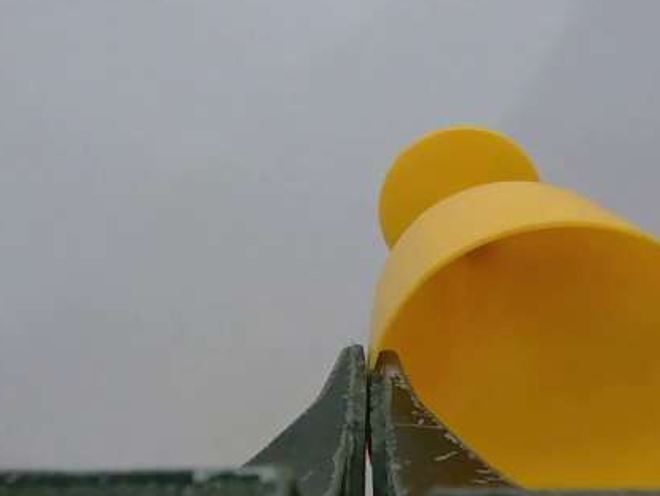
### Find which of pixel x=106, y=47 and pixel x=327, y=469 lies farther from the camera.
Pixel x=106, y=47.

### Find which of pixel x=332, y=125 and pixel x=536, y=209 lies farther from the camera.
Pixel x=332, y=125.

### Find which of pixel x=16, y=171 and pixel x=294, y=366 lies farther from the camera.
Pixel x=294, y=366.

### If I'm looking through this camera, how far away is pixel x=59, y=248 (inches)?
21 inches.

### What's the 3D distance pixel x=332, y=125 to pixel x=106, y=47 (inches)?
8 inches.

### Give me the direct distance from pixel x=16, y=171 to pixel x=327, y=469. Give it in inches.
20 inches.

